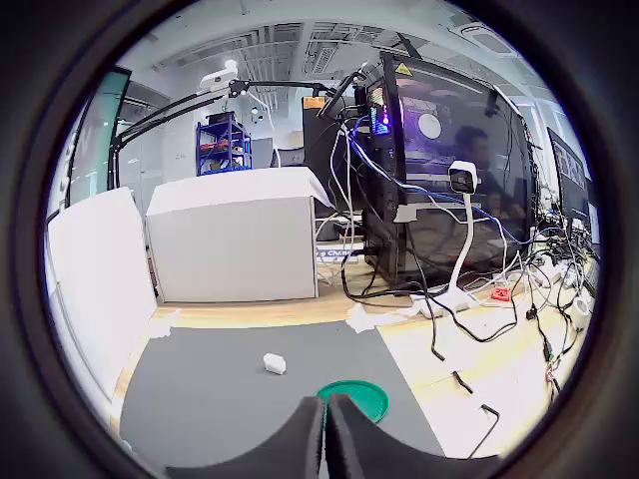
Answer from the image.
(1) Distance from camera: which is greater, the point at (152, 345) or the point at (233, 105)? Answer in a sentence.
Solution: That would be the point at (233, 105).
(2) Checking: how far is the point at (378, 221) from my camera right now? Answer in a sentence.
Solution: The camera is 0.566 metres from the point at (378, 221).
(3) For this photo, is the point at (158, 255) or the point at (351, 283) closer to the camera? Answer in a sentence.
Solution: The point at (158, 255) is closest.
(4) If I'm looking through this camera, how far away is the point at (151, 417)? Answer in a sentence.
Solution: The depth is 0.188 metres.
